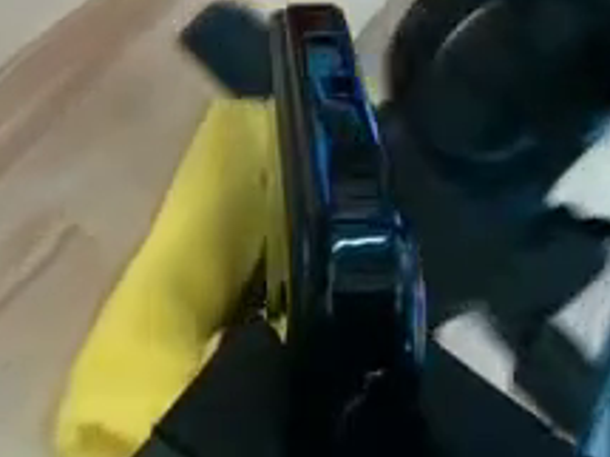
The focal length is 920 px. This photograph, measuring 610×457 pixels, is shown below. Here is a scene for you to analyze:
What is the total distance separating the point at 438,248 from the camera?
0.27 m

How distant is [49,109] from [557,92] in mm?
174

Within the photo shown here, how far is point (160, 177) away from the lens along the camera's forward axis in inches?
13.92

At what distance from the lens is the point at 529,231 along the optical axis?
270mm

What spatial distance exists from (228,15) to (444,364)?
0.805 ft

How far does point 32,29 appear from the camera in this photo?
329 millimetres

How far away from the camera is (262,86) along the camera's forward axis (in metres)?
0.31

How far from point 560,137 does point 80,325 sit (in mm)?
171

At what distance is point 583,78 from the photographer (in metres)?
0.29

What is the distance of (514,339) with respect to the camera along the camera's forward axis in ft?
0.99

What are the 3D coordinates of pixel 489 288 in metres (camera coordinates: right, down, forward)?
(0.053, 0.017, 0.271)

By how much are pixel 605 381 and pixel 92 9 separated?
230 millimetres

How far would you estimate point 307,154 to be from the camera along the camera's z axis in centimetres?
9.6

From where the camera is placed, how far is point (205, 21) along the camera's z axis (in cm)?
32.1

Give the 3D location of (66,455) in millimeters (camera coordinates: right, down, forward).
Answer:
(-79, 75, 301)

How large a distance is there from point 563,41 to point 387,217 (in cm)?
21.9

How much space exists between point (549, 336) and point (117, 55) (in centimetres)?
18.9

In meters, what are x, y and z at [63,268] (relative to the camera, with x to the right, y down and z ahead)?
(-0.084, 0.014, 0.316)
